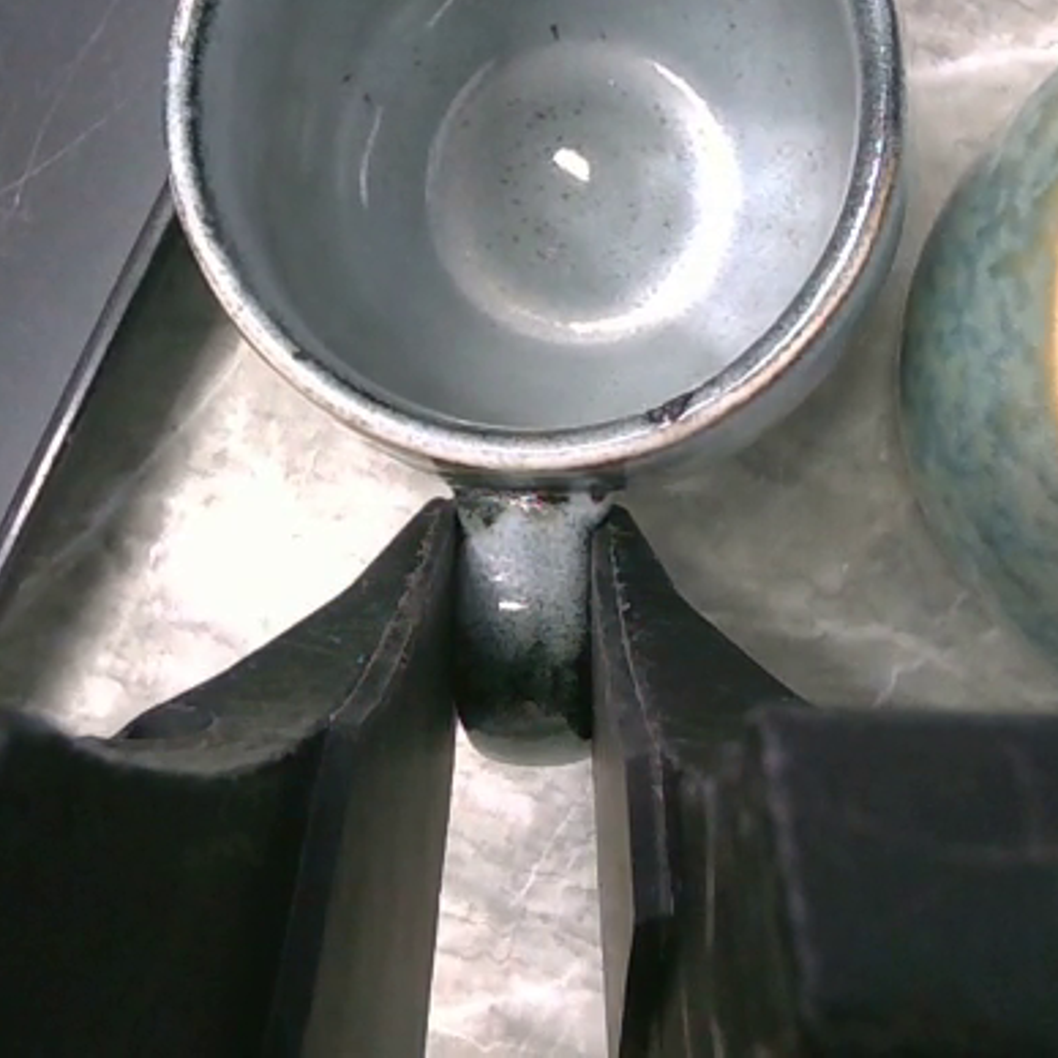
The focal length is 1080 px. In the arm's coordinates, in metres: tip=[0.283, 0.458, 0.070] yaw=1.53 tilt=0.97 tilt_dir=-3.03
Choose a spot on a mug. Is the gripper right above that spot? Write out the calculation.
Mug: at (533, 64)
Going straight down, the gripper lands at: (524, 531)
Error right in the picture: about -0.005 m
Error up in the picture: about 0.075 m
Picture right, in the arm's axes = (cos(yaw), sin(yaw)) = (cos(1.53), sin(1.53)) = (0.041, 0.999)
Picture up, in the arm's axes = (-sin(yaw), cos(yaw)) = (-0.999, 0.041)
Move = error right * picture right + error up * picture up = -0.005 * (0.041, 0.999) + 0.075 * (-0.999, 0.041) = (-0.075, -0.002) m
Goal = tip + move = (0.283, 0.458) + (-0.075, -0.002) = (0.208, 0.456) m
Length of the move = sqrt((-0.075)^2 + (-0.002)^2) = 0.075 m
Lined up (within 0.02 m)? 0.075 >= 0.02, so no
